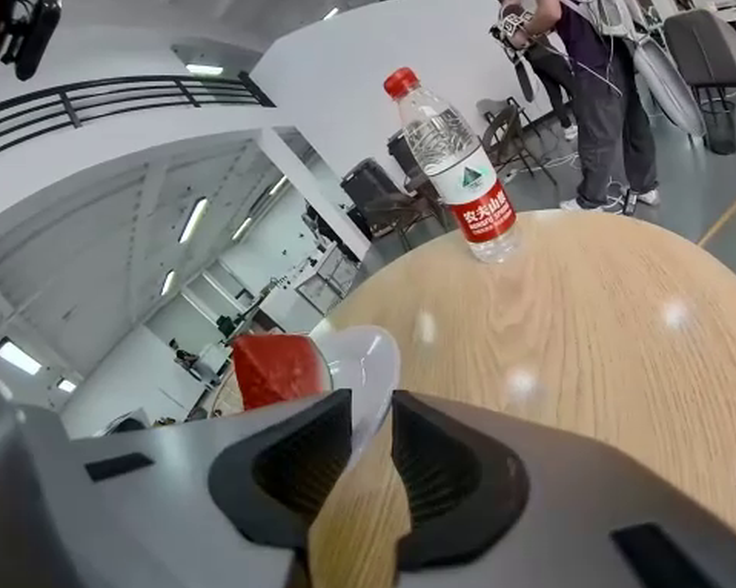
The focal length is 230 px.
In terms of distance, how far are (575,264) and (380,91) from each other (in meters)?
3.455

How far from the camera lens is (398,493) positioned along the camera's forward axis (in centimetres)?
13.5

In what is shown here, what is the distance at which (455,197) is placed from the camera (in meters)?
0.201

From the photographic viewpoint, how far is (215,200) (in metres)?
3.521

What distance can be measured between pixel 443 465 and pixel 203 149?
311.6cm

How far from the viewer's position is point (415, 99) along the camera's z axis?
0.162 m

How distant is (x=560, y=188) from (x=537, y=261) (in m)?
1.834

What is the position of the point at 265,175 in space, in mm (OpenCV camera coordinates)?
(-2125, -2406, 4200)

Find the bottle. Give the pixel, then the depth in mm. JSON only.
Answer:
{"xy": [457, 172], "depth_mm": 183}

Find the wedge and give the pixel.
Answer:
(275, 369)

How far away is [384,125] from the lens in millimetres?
2662

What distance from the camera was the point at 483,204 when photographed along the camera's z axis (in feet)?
0.642

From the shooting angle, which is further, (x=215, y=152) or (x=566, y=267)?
(x=215, y=152)

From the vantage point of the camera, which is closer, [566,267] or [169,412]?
[566,267]

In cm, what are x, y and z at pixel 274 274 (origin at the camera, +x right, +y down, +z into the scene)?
(-216.0, -44.6, 512.2)

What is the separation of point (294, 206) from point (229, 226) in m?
1.523

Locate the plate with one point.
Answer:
(360, 344)

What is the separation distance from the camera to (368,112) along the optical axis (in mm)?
2619

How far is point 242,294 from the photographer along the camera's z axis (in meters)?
5.100

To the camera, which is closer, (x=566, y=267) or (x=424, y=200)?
(x=566, y=267)
